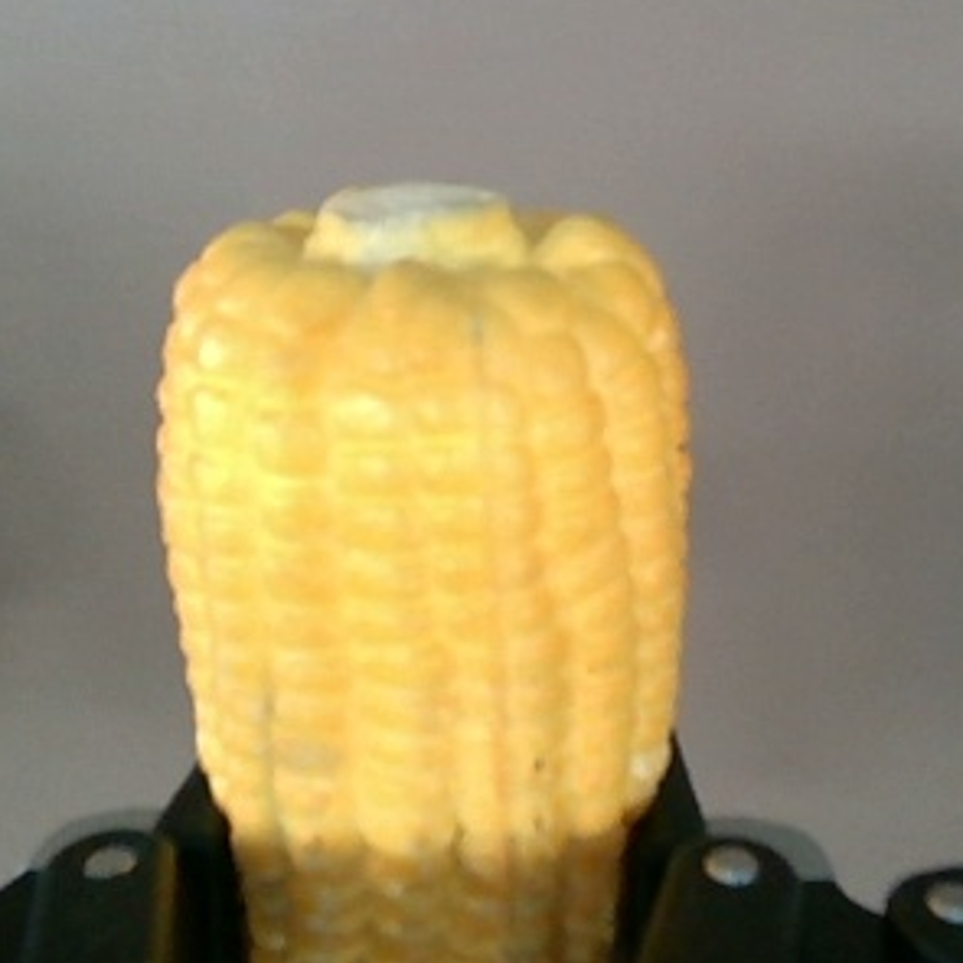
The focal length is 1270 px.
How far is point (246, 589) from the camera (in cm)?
11.7
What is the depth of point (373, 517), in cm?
11.1
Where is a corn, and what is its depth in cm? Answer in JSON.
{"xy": [422, 396], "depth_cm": 11.1}
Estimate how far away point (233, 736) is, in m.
0.12
